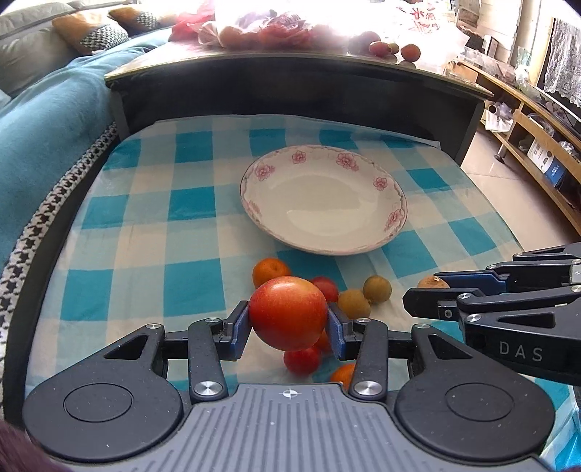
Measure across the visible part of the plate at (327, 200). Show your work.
Real size ≈ 18.2 cm
Opposite edges: (240, 190), (407, 209)
Size in pixels = √((407 - 240)² + (209 - 190)²) = 168 px
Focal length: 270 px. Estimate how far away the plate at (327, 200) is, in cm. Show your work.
Depth = focal length × real size / size in pixels = 270 × 18.2 / 168 = 29.2 cm
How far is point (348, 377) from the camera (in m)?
0.17
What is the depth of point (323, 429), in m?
0.05
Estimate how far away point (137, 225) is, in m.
0.27
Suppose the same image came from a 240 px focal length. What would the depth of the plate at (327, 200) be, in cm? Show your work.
Depth = focal length × real size / size in pixels = 240 × 18.2 / 168 = 26.0 cm
